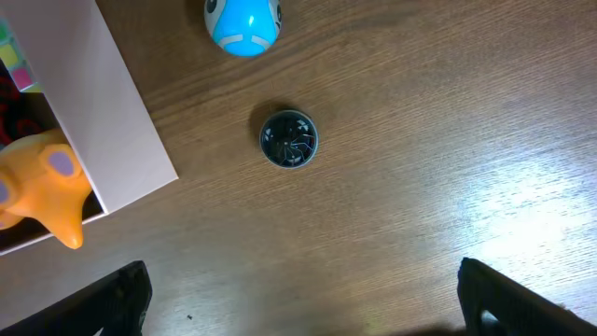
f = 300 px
Prompt: Which direction, left or right as seen in the image, should the orange toy be nudged to get it closer to the disc?
Response: Right.

Prompt: To close the sideways distance to the orange toy, should the arm shift left or right as seen by the wrist camera?
Response: Left.

